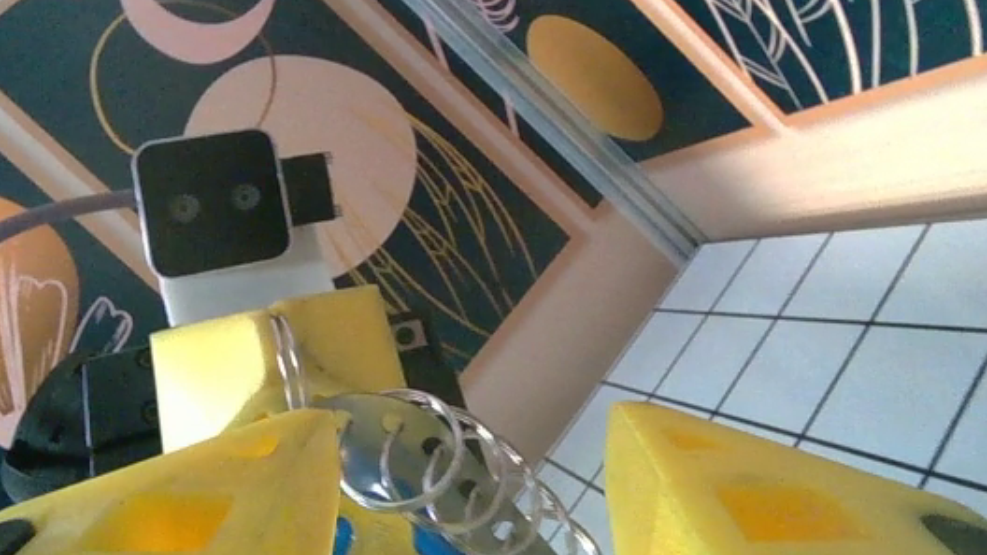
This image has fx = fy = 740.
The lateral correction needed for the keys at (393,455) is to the left.
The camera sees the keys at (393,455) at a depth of 5 in.
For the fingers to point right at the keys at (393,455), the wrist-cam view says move down.
